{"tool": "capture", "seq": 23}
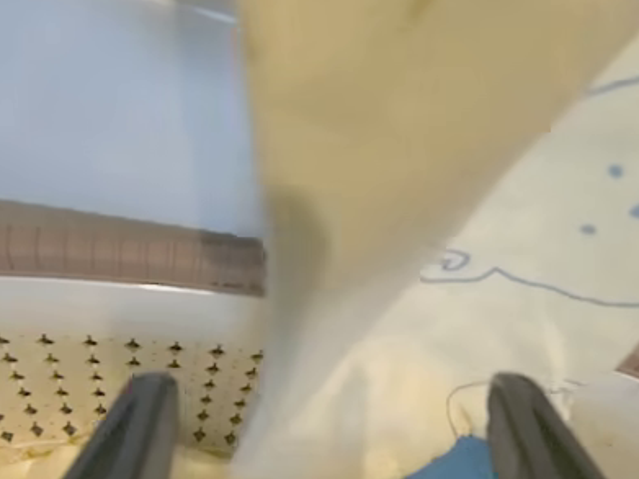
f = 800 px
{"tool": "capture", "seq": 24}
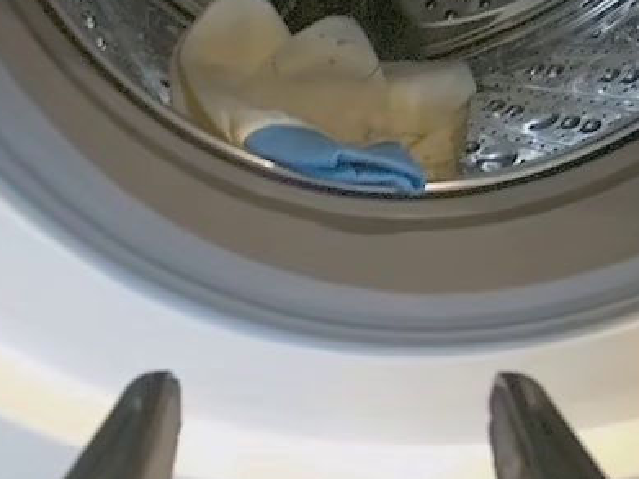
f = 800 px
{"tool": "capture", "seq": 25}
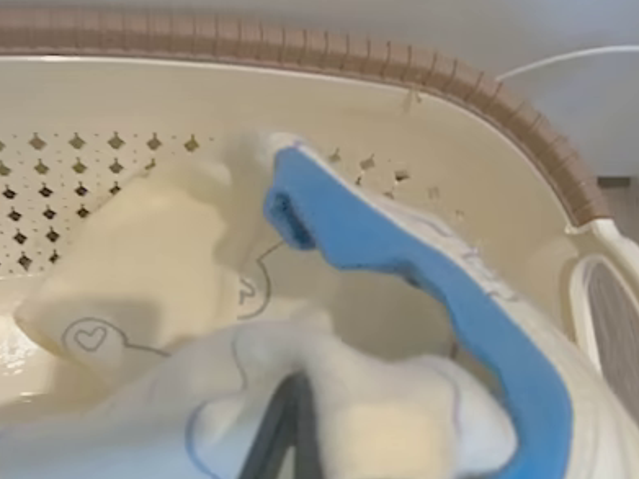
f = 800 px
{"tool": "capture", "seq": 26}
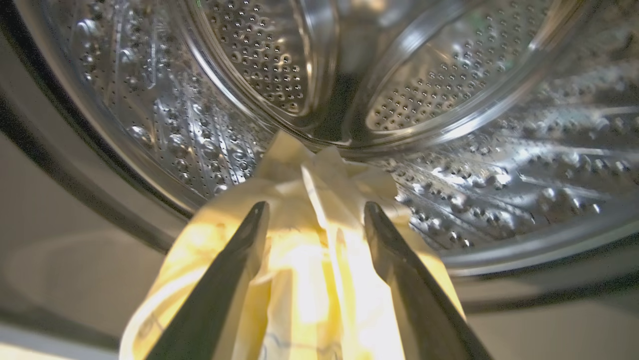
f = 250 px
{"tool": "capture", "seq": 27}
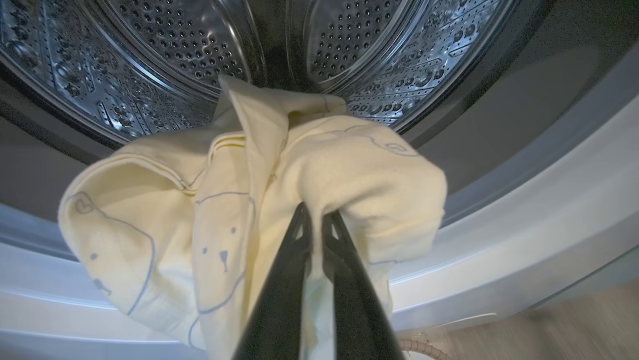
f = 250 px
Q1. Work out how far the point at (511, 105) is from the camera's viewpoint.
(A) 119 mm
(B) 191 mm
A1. A

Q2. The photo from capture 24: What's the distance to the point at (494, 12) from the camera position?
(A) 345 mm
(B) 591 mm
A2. B

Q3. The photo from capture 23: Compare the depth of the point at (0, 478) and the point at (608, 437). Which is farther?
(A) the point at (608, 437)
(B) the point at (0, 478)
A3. B

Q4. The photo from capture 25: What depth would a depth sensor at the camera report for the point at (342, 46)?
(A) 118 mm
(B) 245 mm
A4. B

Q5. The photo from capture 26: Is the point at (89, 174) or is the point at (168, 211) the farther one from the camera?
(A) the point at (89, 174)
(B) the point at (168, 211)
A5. B

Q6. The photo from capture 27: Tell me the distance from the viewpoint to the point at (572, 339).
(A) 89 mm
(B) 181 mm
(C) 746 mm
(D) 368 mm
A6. D

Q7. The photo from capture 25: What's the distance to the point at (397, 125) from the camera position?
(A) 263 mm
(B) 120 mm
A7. A

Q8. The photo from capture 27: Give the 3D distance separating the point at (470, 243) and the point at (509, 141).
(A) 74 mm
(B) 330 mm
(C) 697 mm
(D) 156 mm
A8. A

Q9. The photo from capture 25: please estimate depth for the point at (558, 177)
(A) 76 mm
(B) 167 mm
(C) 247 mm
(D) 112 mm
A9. C

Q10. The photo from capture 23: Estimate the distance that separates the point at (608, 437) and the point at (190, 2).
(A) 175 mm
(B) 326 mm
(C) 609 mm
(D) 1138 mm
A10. A

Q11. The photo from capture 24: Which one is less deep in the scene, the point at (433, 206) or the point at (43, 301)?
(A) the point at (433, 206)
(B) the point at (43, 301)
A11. B

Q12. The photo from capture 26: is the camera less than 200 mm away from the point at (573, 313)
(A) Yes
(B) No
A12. A

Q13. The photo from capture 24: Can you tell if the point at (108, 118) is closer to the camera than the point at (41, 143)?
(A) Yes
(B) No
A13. B

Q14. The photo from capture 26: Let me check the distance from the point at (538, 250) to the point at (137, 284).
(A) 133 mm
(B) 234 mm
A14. B

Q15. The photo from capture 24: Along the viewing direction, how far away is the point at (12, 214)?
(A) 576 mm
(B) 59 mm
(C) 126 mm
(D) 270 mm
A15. D

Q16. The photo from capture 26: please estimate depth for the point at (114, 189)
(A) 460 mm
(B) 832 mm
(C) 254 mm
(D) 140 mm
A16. D

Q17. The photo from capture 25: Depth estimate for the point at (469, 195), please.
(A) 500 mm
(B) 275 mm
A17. B

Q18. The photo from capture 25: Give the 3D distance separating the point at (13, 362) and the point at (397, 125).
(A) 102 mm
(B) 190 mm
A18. B

